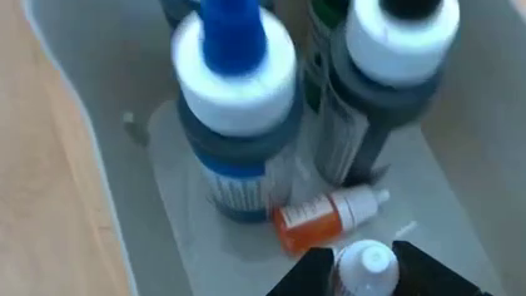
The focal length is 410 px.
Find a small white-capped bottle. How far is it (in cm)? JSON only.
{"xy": [366, 262], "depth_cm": 9.0}
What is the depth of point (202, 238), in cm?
17.3
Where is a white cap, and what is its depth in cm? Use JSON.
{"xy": [397, 48], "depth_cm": 9.6}
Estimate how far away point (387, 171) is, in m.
0.190
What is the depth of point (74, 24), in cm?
12.1
